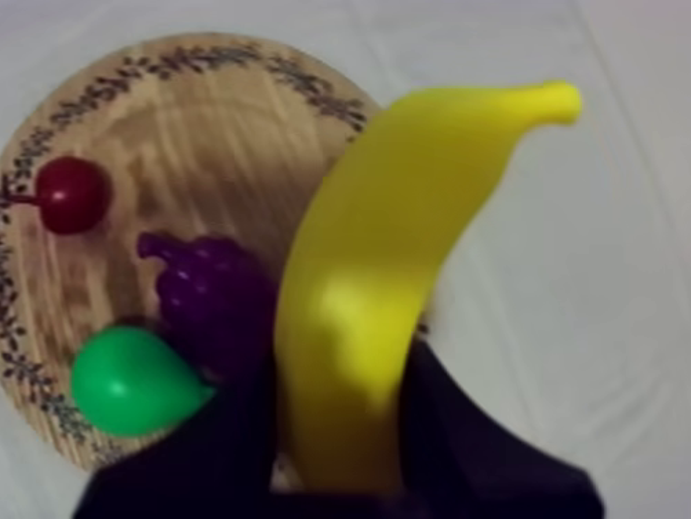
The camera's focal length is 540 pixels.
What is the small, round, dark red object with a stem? A toy cherry
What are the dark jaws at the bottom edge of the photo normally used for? They are used for grasping and holding objects.
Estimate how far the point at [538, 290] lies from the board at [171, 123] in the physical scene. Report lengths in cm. 28.2 centimeters.
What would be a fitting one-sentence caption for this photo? A gripper holds a toy banana above a round wooden board with other toy fruit on it.
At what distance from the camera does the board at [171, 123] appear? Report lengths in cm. 33.1 centimeters.
